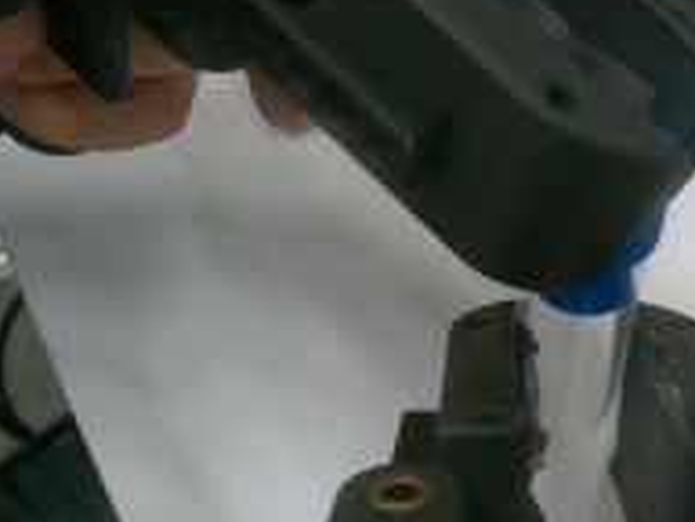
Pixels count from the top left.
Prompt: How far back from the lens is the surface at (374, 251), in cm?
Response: roughly 27.5 cm

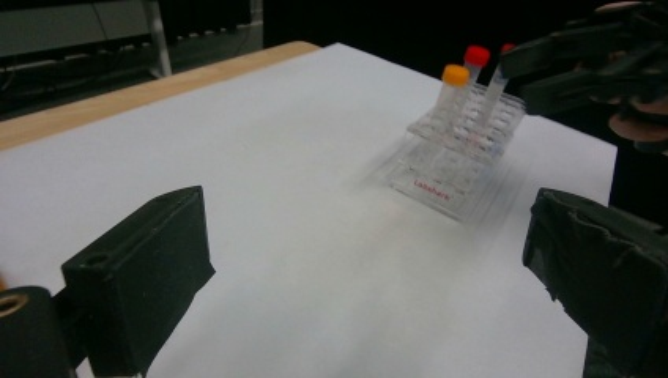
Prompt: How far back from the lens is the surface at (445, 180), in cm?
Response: roughly 32.0 cm

